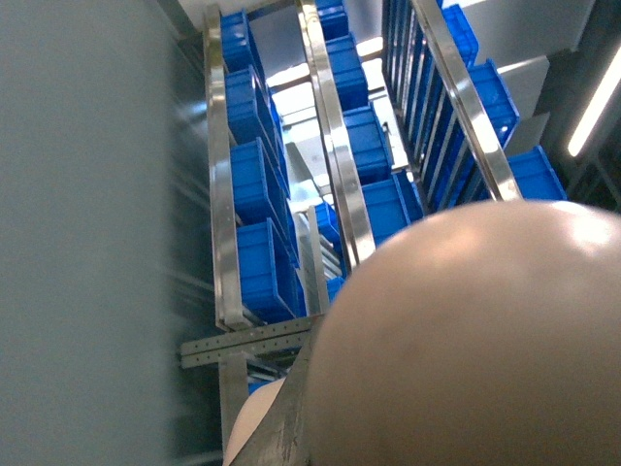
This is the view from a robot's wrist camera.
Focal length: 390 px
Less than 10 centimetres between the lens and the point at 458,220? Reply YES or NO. YES.
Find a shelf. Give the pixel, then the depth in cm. 334,146, 178 centimetres
